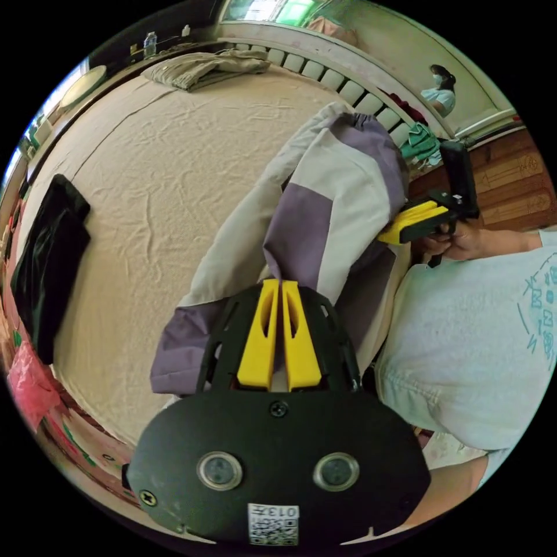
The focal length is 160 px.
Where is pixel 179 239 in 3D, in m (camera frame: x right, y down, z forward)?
(-0.148, -0.062, 0.205)

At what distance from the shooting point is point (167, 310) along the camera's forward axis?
0.639 feet

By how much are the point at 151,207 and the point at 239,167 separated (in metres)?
0.162

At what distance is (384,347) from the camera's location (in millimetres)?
290

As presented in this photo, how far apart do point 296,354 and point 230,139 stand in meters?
0.365

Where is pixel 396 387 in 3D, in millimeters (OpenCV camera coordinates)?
(215, 198, 221)

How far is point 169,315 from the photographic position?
195 millimetres

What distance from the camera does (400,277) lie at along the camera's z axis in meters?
0.317

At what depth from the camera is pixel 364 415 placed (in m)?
0.042

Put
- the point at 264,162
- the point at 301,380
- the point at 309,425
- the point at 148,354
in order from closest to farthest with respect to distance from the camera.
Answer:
the point at 309,425
the point at 301,380
the point at 148,354
the point at 264,162

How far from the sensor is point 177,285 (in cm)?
20.2

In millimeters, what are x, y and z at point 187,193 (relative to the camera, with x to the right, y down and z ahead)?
(-150, -140, 210)

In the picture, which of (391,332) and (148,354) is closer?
(148,354)

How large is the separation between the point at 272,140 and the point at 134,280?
356mm

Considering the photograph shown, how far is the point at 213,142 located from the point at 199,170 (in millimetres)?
76

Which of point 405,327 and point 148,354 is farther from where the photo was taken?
point 405,327

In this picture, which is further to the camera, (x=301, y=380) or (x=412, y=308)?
(x=412, y=308)

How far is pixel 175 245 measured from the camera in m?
0.203

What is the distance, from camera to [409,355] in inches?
8.92

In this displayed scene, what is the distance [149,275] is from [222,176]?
0.634 feet

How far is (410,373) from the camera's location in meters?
0.206

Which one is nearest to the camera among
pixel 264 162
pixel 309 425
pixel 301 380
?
pixel 309 425

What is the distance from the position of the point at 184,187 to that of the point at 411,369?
49.4 centimetres
